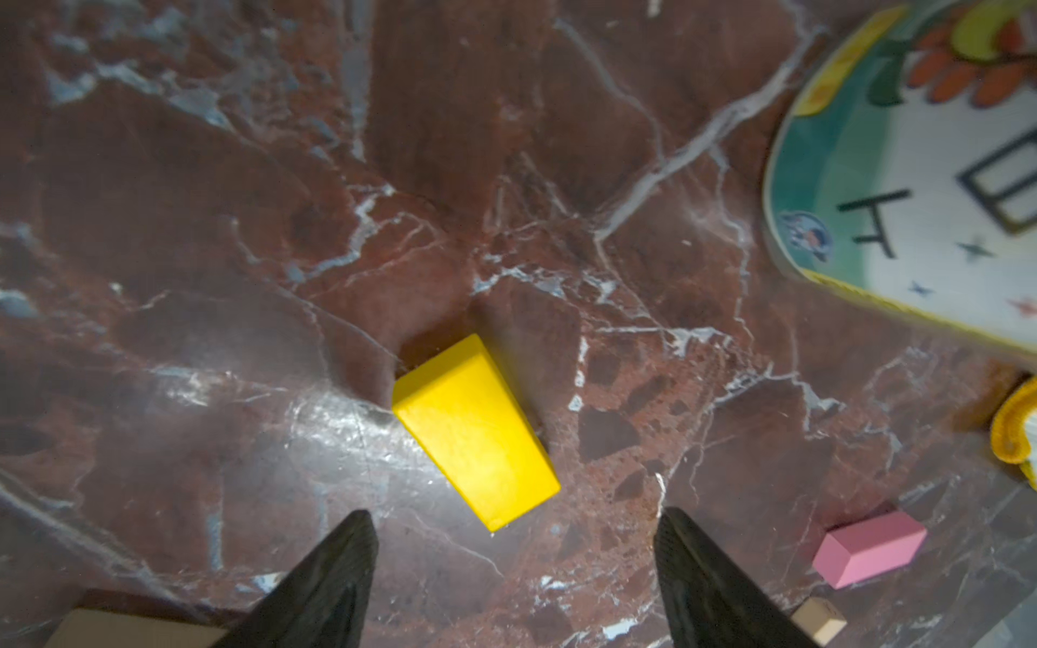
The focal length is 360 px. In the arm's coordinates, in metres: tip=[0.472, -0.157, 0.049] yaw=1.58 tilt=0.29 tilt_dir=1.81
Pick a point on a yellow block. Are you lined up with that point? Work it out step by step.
Yellow block: pixel (474, 432)
Where the gripper would land: (497, 467)
Offset right in the picture ≈ -0.007 m
Offset up in the picture ≈ 0.014 m
Picture right, in the arm's axes = (cos(yaw), sin(yaw)) = (cos(1.58), sin(1.58)) = (-0.009, 1.000)
Picture up, in the arm's axes = (-sin(yaw), cos(yaw)) = (-1.000, -0.009)
Move = offset right × picture right + offset up × picture up = -0.007 × (-0.009, 1.000) + 0.014 × (-1.000, -0.009) = (-0.014, -0.007) m
New position = tip + move = (0.472, -0.157) + (-0.014, -0.007) = (0.458, -0.164) m
Length of the move = √((-0.014)² + (-0.007)²) = 0.016 m
Lined up (within 0.02 m)? 0.016 < 0.02, so yes
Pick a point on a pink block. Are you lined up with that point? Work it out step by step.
Pink block: pixel (867, 547)
Where the gripper would land: (497, 467)
Offset right in the picture ≈ 0.217 m
Offset up in the picture ≈ -0.112 m
Picture right, in the arm's axes = (cos(yaw), sin(yaw)) = (cos(1.58), sin(1.58)) = (-0.009, 1.000)
Picture up, in the arm's axes = (-sin(yaw), cos(yaw)) = (-1.000, -0.009)
Move = offset right × picture right + offset up × picture up = 0.217 × (-0.009, 1.000) + (-0.112) × (-1.000, -0.009) = (0.110, 0.218) m
New position = tip + move = (0.472, -0.157) + (0.110, 0.218) = (0.582, 0.061) m
Length of the move = √(0.110² + 0.218²) = 0.244 m
Lined up (within 0.02 m)? 0.244 ≥ 0.02, so no
